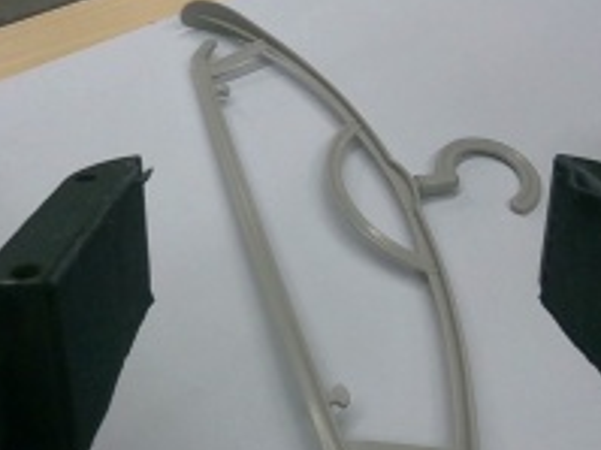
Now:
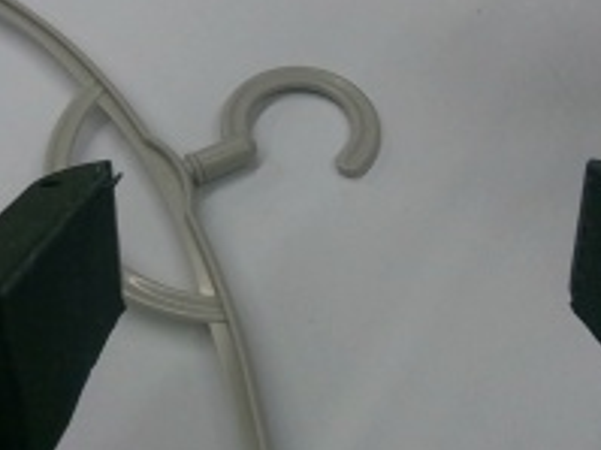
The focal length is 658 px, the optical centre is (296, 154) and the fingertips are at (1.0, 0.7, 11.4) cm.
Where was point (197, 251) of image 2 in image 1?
[420, 231]
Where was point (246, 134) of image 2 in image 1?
[452, 172]
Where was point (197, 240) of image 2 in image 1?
[421, 225]
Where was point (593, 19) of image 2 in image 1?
out of view
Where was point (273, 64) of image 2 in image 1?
[473, 134]
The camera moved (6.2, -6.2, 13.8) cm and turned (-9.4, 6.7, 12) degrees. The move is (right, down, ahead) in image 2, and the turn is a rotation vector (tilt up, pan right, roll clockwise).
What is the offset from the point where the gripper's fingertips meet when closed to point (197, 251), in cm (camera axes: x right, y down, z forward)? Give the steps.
In image 1: (420, 231)
Lens distortion: small
With the camera's turn undone = (420, 231) rotated by (9.4, -6.7, -12) degrees = (344, 104)
Shift in x = 344 - 197 = 147 px
Pixels from centre = 344 - 296 = 48 px
Depth = (focal length · move right - pixels from centre · move ahead) / shift = (658 · 6.2 - 48 · 13.8) / 147 = (4079.6 - 662.4) / 147 = 3417.2 / 147 = 23.2 cm
Right of the camera = (x - centre x) · depth / focal length = (197 - 296) · 23.2 / 658 = -3.5 cm
Down from the camera = (y - centre y) · depth / focal length = (251 - 154) · 23.2 / 658 = 3.4 cm
From the fingertips = (right, down, depth) - fingertips = (-3.5, 3.4, 23.2) - (1.0, 0.7, 11.4) = (-4.5, 2.7, 11.8) cm
If I closed now, would that point be between the fingertips? no
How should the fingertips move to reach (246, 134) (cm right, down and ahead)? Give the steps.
In image 1: (452, 172)
Lens distortion: small
With the camera's turn undone = (452, 172) rotated by (9.4, -6.7, -12) degrees = (363, 40)
Shift in x = 363 - 246 = 117 px
Pixels from centre = 363 - 296 = 67 px
Depth = (focal length · move right - pixels from centre · move ahead) / shift = (658 · 6.2 - 67 · 13.8) / 117 = (4079.6 - 924.6) / 117 = 3155 / 117 = 27.0 cm
Right of the camera = (x - centre x) · depth / focal length = (246 - 296) · 27.0 / 658 = -2.1 cm
Down from the camera = (y - centre y) · depth / focal length = (134 - 154) · 27.0 / 658 = -0.8 cm
From the fingertips = (right, down, depth) - fingertips = (-2.1, -0.8, 27.0) - (1.0, 0.7, 11.4) = (-3.1, -1.5, 15.6) cm
If I closed now, would that point be between the fingertips? no
